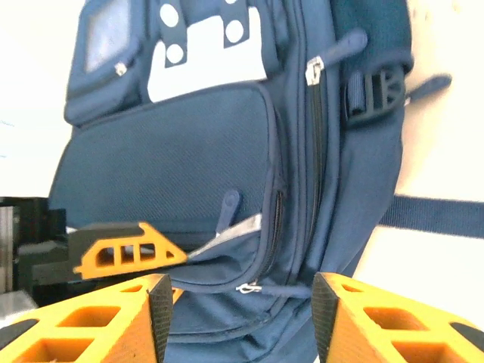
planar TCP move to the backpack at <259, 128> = 0.4 inches right, then 0.8 inches up.
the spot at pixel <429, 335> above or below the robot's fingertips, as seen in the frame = Below.
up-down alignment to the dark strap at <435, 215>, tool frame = 1.3 inches down.
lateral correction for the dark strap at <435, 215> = Right.
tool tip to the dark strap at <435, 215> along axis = 3.8 inches.
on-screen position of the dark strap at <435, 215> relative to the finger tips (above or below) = Above.
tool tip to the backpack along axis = 4.6 inches.
